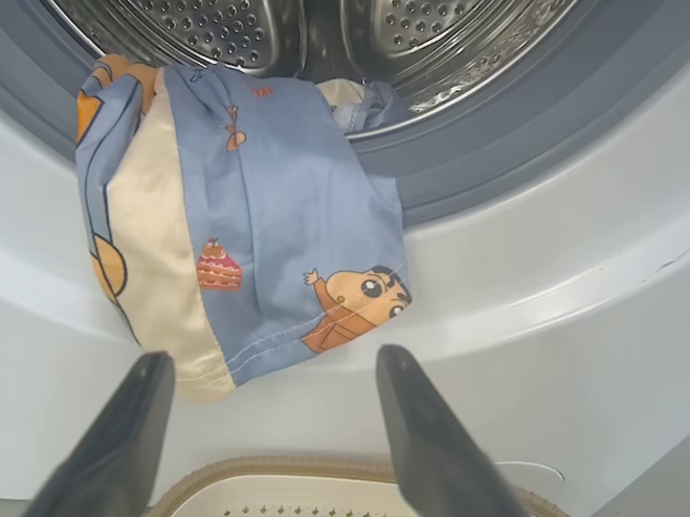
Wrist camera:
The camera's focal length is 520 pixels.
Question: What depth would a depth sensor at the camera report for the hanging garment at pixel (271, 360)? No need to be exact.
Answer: 22 cm

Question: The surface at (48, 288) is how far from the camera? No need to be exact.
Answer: 24 cm

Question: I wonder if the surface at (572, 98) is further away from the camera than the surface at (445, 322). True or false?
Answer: false

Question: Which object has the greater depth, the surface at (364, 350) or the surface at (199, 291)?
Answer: the surface at (364, 350)

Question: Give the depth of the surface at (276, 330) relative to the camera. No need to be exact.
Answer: 21 cm

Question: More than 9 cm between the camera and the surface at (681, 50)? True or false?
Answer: true

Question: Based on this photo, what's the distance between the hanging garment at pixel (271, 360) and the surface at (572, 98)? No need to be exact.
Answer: 16 cm

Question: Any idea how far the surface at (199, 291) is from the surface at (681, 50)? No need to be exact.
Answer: 20 cm

